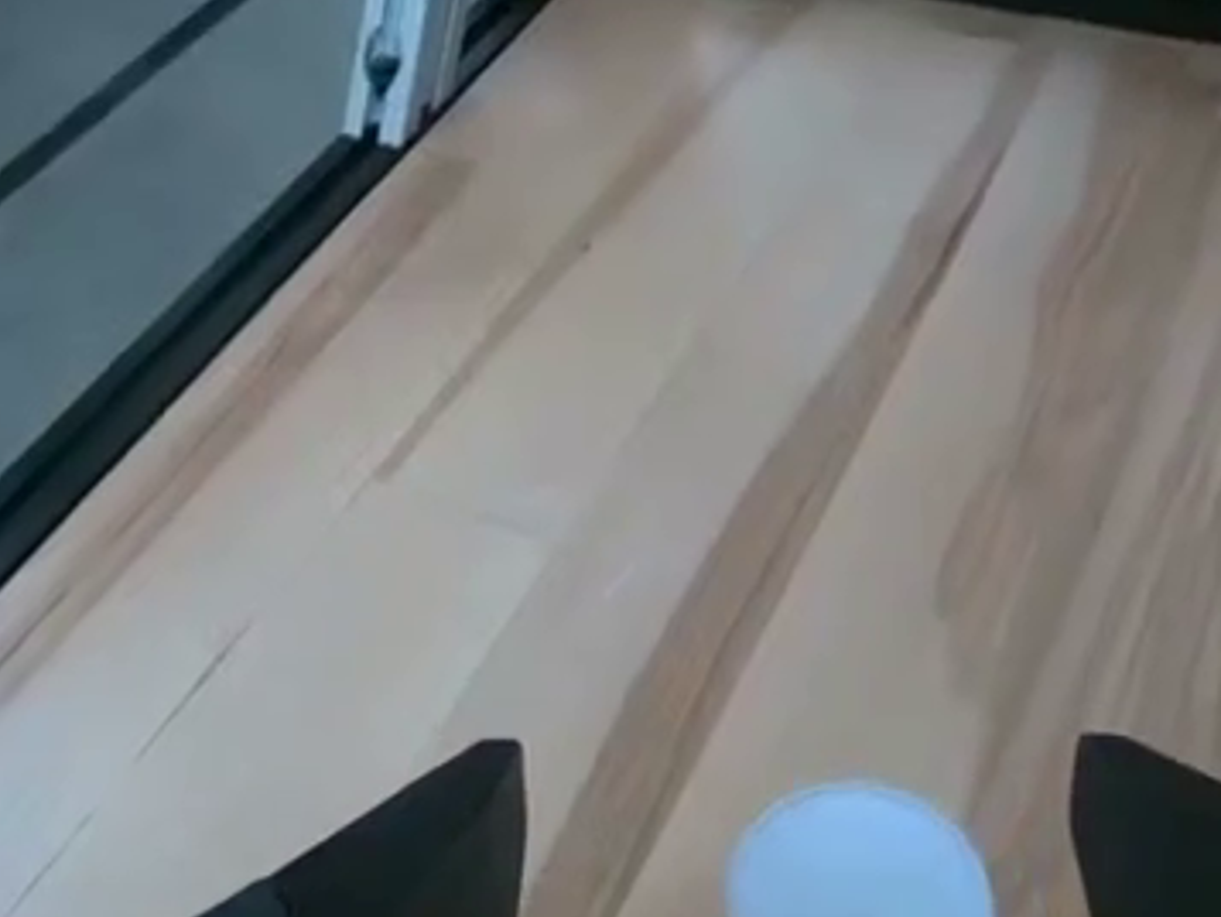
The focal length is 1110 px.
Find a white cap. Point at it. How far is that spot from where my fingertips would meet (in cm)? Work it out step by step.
Where the fingertips would meet: at (769, 780), depth: about 10.9 cm
White cap: at (856, 887), depth: about 10.8 cm
Forward = object depth - fingertip depth = 10.8 - 10.9 = -0.1 cm
Right of the fingertips: about 0.8 cm
Down from the fingertips: about 1.0 cm
Distance = sqrt(forward^2 + right^2 + down^2) = sqrt((-0.1)^2 + 0.8^2 + 1.0^2) = 1.3 cm
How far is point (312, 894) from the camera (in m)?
0.074
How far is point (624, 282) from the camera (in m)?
0.252
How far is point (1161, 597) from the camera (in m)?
0.193
